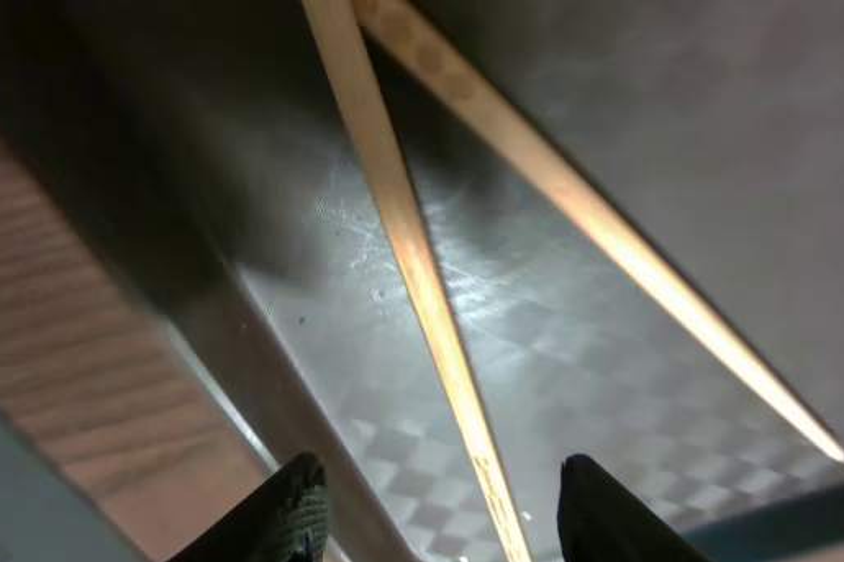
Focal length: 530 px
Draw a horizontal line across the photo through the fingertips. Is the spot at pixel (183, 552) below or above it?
Below.

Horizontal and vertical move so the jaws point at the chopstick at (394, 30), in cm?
0.7 centimeters to the left / 7.3 centimeters up.

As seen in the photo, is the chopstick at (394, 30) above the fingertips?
Yes.

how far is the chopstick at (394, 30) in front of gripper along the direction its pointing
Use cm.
~3.8 centimeters.

